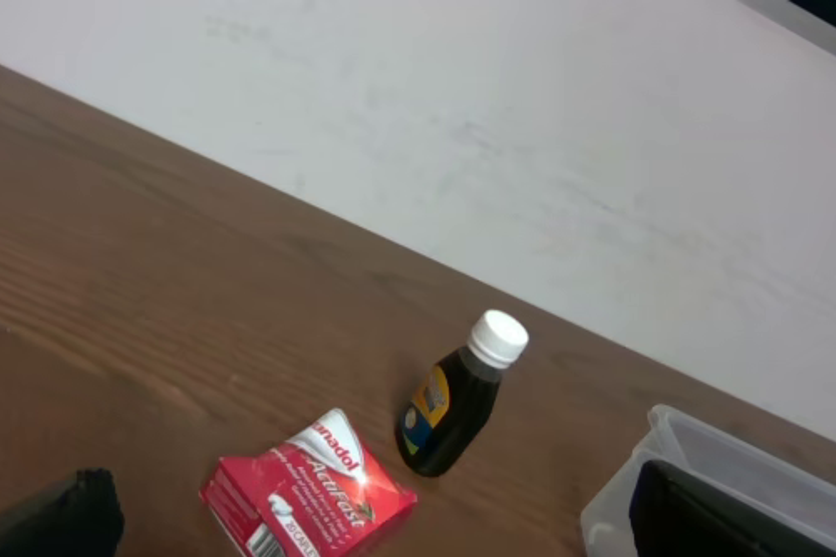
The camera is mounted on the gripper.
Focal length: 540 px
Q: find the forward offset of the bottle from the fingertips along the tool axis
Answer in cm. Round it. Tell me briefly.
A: Approx. 19 cm.
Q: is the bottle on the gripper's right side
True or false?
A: True.
